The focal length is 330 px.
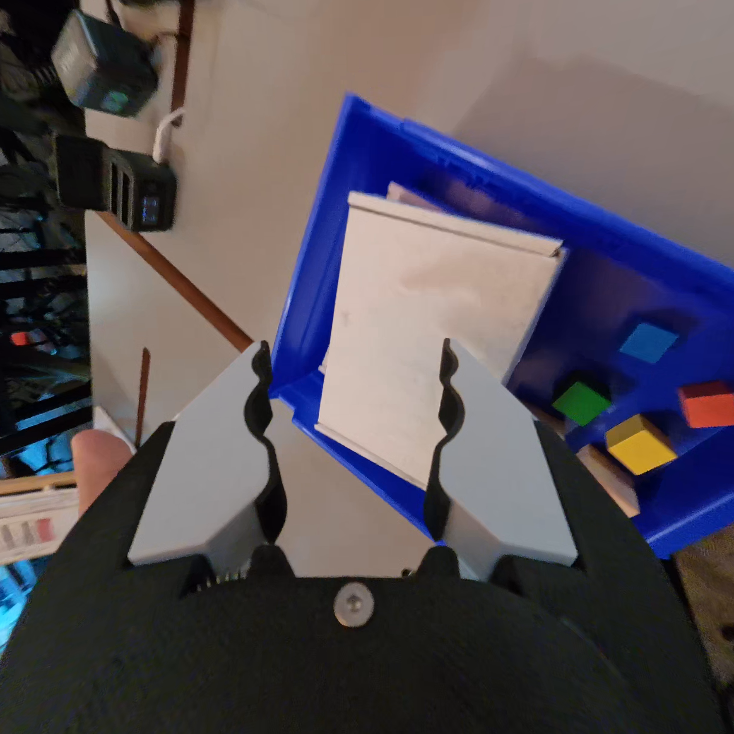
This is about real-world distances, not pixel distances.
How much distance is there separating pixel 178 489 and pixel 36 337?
3.462m

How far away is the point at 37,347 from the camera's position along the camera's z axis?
2.483 metres

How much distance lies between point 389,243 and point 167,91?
0.360 metres

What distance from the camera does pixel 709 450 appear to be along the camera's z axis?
8.44 inches

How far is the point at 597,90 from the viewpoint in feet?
0.655

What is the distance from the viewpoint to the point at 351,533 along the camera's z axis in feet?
1.424

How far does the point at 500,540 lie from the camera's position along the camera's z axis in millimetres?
62

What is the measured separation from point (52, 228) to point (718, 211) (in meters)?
2.895

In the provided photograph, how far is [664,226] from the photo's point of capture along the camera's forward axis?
20.4cm

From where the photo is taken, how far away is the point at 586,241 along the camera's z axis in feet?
0.651

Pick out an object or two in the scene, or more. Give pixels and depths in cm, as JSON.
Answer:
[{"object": "yellow cube", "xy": [640, 444], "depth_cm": 22.1}, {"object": "white mailer box", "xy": [418, 324], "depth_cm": 18.2}, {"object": "blue cube", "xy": [648, 341], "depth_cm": 20.5}, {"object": "blue bin", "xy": [393, 487], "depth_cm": 25.3}, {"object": "green cube", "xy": [582, 401], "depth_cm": 23.1}, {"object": "red cube", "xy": [711, 406], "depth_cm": 20.0}]

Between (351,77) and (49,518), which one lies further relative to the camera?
(49,518)

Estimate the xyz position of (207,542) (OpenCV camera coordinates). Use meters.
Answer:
(-0.030, 0.033, 0.060)

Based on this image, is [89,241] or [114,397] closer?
[89,241]

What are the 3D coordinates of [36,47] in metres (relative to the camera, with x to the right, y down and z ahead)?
(-1.347, -1.294, 1.372)

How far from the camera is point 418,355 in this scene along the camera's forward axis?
0.189 meters

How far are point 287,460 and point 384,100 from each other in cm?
40.2

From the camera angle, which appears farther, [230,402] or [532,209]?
[532,209]
